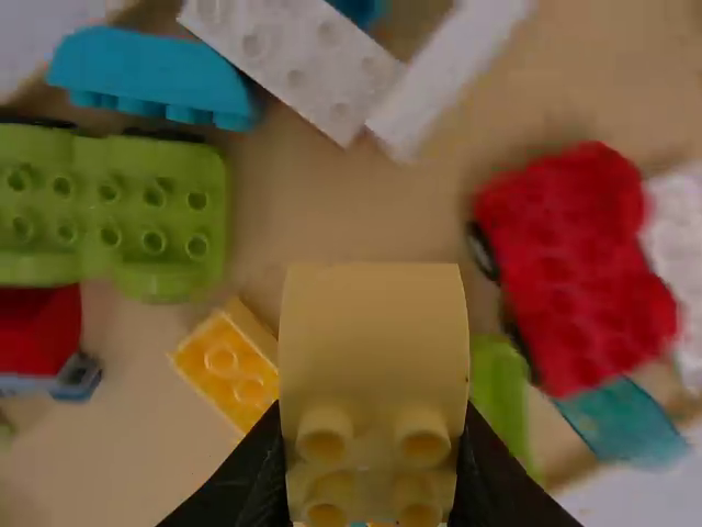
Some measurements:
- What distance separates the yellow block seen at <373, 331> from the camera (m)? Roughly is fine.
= 0.08
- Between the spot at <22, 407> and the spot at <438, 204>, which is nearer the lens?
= spot at <438, 204>
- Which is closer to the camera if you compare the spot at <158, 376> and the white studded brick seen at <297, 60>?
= white studded brick seen at <297, 60>
